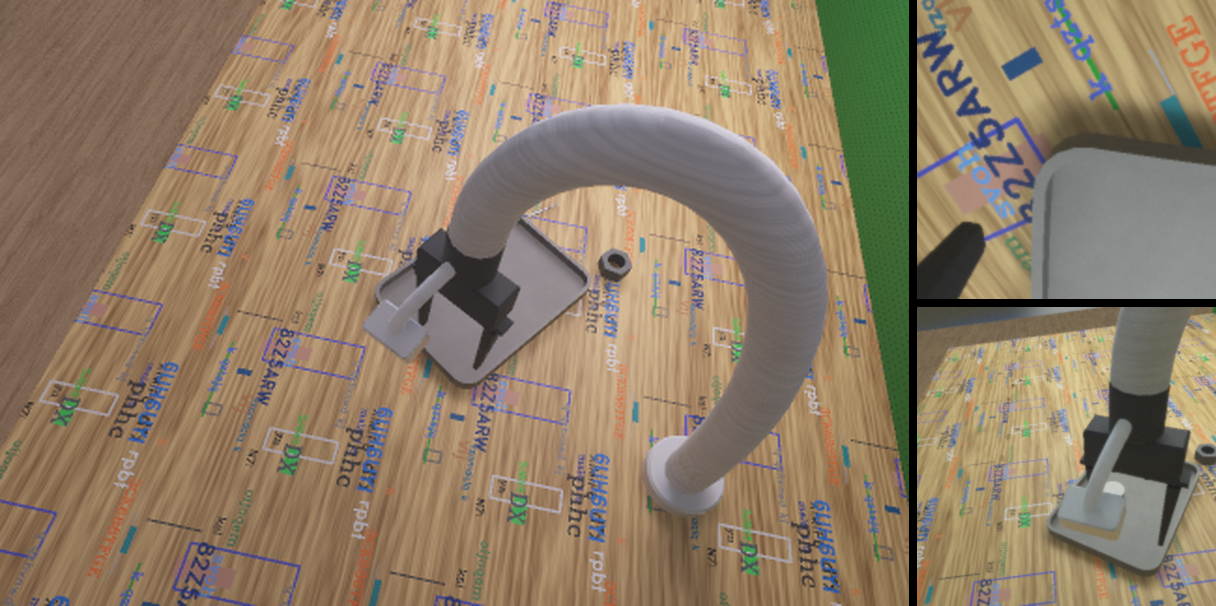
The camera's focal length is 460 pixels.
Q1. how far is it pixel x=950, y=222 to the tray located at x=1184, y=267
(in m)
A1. 0.118 metres

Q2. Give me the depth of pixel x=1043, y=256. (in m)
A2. 0.209 metres

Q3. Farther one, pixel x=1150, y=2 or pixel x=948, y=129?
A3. pixel x=948, y=129

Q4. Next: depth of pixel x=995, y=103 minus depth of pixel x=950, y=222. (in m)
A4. -0.031 metres

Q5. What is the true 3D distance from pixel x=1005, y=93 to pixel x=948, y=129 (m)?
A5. 0.035 metres

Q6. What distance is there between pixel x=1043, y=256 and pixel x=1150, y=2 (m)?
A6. 0.120 metres

